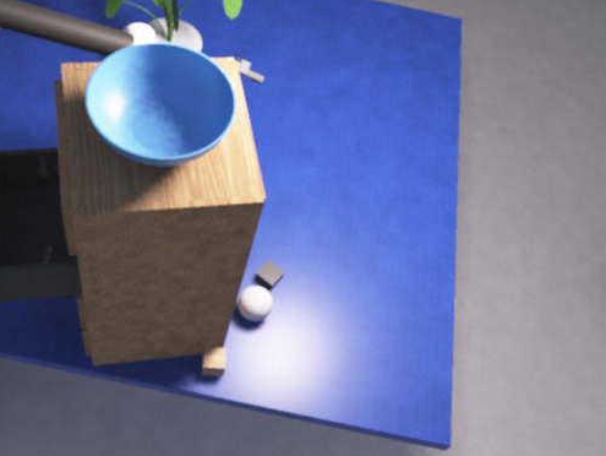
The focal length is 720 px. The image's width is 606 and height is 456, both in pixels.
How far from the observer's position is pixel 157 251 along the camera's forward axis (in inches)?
38.01

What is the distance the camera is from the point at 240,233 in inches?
38.18

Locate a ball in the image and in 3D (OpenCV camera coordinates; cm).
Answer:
[255, 303], at (-9.0, 14.1, 133.8)

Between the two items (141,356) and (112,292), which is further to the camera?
(141,356)

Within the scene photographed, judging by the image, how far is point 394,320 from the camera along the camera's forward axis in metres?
1.45

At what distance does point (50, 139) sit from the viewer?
1.51 metres

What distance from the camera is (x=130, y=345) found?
122.6 cm

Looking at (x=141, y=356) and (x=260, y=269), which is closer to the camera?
(x=141, y=356)

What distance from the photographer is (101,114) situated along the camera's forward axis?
897 millimetres

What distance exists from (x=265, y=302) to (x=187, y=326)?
188 millimetres

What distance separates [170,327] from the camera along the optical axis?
119.7 cm

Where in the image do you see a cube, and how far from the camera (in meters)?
(213, 361), 1.286 meters

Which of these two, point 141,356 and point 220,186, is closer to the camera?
point 220,186

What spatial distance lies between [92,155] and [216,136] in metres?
0.16

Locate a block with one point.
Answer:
(268, 275)

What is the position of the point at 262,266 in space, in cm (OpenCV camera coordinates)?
(-8.1, 7.7, 142.5)

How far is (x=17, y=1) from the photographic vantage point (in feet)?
3.36

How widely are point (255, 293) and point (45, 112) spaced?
0.64 meters

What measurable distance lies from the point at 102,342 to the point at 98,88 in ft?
1.57

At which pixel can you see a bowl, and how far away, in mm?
(160, 103), 957 mm

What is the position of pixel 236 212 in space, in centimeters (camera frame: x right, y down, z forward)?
(-8.5, -2.0, 92.2)
